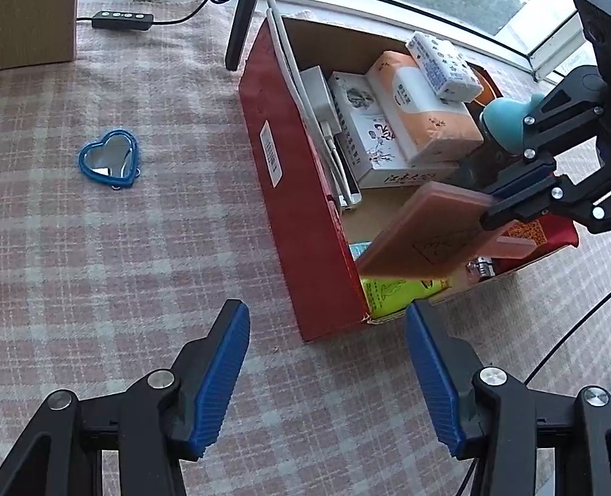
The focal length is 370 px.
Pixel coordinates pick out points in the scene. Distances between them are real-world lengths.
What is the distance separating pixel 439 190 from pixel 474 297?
0.741ft

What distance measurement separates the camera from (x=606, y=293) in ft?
1.606

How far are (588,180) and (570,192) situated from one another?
14 millimetres

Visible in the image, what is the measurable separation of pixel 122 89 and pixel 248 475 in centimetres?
32.8

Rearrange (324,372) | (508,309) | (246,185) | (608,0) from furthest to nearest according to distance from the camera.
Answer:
(508,309)
(246,185)
(324,372)
(608,0)

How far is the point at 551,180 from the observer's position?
0.559ft

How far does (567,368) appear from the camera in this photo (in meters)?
0.375

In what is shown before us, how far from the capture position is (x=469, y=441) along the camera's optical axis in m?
0.064

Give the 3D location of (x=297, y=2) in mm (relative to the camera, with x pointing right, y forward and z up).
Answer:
(-16, 420, 338)

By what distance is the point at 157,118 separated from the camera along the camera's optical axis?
28.2cm

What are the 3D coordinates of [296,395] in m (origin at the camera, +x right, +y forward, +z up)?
(-0.008, 0.248, -0.106)

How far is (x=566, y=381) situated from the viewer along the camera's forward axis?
0.365m

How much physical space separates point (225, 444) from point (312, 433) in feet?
0.206

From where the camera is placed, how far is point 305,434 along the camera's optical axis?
239mm

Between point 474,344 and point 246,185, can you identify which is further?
point 474,344

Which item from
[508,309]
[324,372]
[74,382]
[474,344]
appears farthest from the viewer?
[508,309]

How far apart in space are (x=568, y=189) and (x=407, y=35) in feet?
1.547

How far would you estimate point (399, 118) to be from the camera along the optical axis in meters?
0.315

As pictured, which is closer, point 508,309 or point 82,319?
point 82,319

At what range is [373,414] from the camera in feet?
0.860

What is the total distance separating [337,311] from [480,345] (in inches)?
8.10

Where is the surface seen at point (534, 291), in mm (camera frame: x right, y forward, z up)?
(288, 395, -62)

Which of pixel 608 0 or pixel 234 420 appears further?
pixel 234 420
